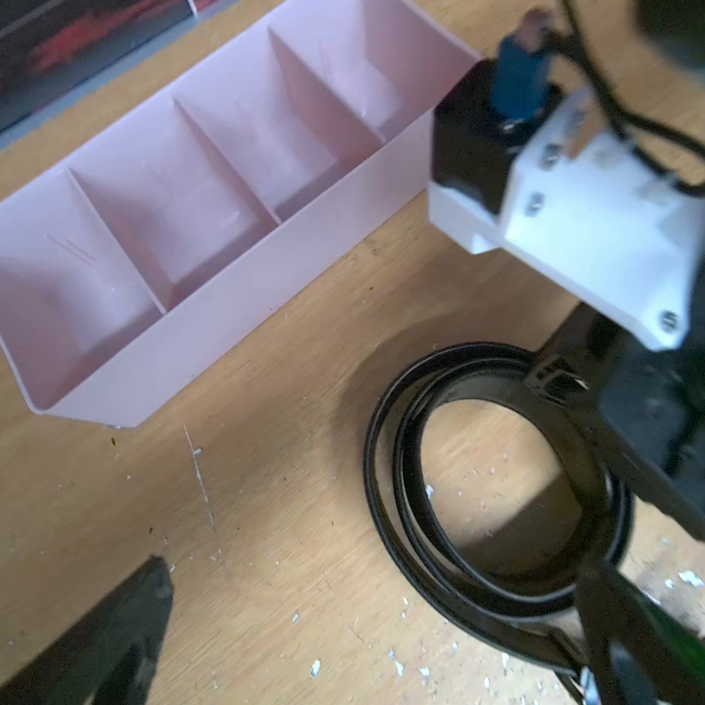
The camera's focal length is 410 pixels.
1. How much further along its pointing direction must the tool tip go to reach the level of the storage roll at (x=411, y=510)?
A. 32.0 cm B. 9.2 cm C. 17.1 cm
B
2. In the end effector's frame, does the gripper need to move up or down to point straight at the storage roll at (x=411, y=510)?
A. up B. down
B
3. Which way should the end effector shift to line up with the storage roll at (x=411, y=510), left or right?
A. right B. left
A
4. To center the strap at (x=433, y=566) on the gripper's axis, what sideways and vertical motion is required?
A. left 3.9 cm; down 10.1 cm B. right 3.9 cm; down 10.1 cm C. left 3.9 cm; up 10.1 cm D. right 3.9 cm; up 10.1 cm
B
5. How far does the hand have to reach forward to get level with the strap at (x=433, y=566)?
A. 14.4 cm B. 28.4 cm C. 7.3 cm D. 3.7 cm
C
